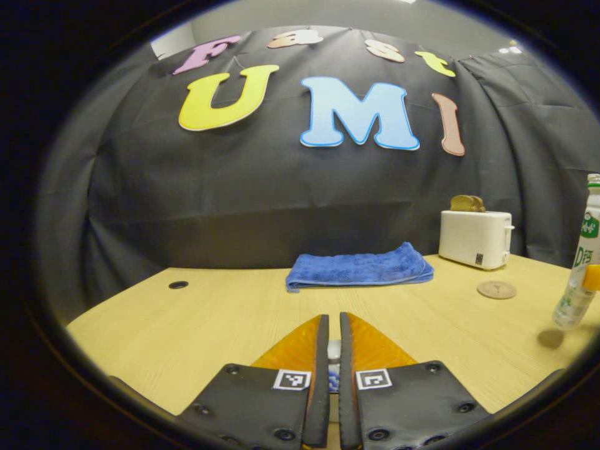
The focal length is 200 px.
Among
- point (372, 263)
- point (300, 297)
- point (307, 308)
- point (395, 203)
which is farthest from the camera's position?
point (395, 203)

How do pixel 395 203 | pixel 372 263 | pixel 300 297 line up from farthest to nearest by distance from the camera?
pixel 395 203 → pixel 372 263 → pixel 300 297

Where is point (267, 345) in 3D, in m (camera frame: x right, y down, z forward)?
(-0.053, 0.190, 0.229)

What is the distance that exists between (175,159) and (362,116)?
0.605 m

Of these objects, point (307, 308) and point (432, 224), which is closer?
point (307, 308)

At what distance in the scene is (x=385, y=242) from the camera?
564 mm

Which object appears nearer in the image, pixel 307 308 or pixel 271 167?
pixel 307 308

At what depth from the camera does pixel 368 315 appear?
287 mm

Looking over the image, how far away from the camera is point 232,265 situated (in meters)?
0.586

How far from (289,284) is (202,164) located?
0.455 m

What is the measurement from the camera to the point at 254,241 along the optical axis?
564 mm

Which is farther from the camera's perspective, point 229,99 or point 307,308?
point 229,99

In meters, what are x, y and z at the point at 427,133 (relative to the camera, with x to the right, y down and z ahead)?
(0.429, -0.375, 0.524)

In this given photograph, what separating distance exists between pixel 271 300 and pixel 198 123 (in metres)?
0.619

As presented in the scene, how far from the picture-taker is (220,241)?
56.5 cm

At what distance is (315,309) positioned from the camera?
1.100 ft

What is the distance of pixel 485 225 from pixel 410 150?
1.168 feet

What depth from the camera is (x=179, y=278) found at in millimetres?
504

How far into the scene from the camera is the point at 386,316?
27.6 cm

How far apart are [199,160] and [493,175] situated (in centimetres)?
109.9

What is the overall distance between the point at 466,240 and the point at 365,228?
0.998 ft

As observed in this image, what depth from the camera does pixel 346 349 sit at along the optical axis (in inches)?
3.29

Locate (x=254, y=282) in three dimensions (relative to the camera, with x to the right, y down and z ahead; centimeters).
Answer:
(-11.9, 16.5, 48.0)
